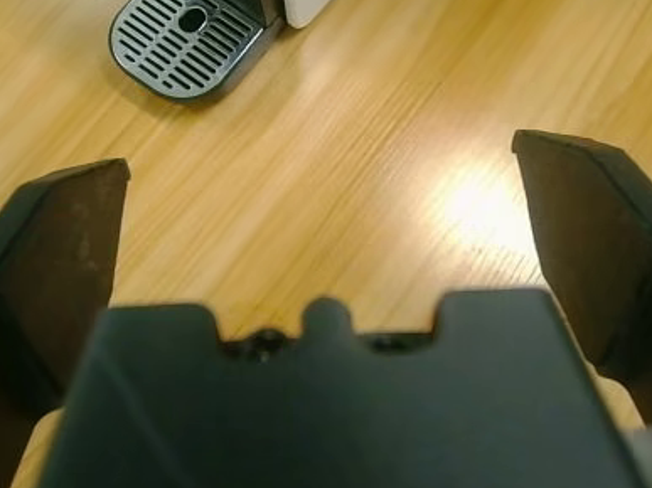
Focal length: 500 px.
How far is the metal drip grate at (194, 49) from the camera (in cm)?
33.5
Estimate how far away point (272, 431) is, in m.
0.044
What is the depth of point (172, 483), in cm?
4.1
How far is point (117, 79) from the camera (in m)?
0.339
